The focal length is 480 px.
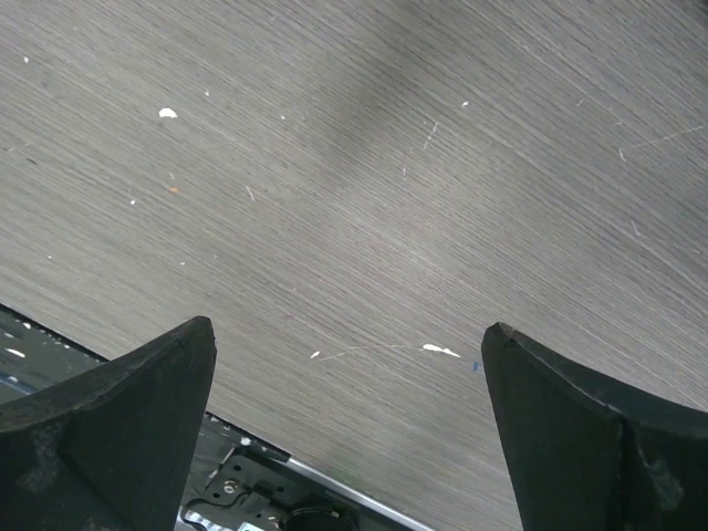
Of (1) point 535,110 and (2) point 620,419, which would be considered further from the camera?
(1) point 535,110

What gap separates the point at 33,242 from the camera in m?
0.321

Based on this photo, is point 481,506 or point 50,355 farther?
point 481,506

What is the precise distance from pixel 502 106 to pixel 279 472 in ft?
1.058

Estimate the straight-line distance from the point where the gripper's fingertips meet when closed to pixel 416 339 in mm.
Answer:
193

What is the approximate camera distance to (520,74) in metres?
0.257

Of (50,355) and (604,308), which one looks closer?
(604,308)

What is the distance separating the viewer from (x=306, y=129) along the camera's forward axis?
27.8 centimetres

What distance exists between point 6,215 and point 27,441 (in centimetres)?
31.5

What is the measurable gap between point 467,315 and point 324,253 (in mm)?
105

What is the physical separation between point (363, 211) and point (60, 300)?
0.742 feet

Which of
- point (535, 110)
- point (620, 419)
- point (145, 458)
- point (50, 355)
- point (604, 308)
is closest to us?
point (620, 419)

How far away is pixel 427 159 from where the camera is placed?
0.919 feet

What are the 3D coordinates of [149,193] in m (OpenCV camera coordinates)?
(-0.128, -0.045, 0.300)

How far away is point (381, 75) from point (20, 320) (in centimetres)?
30.9

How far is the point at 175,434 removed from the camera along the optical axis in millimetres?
116

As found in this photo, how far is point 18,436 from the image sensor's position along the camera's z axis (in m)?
0.063

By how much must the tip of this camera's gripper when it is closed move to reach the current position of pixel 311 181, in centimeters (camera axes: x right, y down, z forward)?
(-2.4, -7.0, 14.2)

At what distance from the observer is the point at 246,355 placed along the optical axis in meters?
0.349

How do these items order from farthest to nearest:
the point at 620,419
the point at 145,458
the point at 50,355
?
the point at 50,355, the point at 145,458, the point at 620,419

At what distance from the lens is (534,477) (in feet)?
0.347

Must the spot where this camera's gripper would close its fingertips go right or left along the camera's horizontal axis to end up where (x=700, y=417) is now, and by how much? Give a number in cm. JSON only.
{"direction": "right", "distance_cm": 5.6}

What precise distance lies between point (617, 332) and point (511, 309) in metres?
0.075

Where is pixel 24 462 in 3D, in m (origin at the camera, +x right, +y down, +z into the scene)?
(-0.044, 0.027, 0.064)

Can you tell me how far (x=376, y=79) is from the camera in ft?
0.865

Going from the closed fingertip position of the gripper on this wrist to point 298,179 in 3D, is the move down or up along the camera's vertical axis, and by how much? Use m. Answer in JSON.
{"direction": "up", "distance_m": 0.072}

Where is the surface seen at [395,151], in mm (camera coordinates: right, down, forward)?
(24, -67, 279)
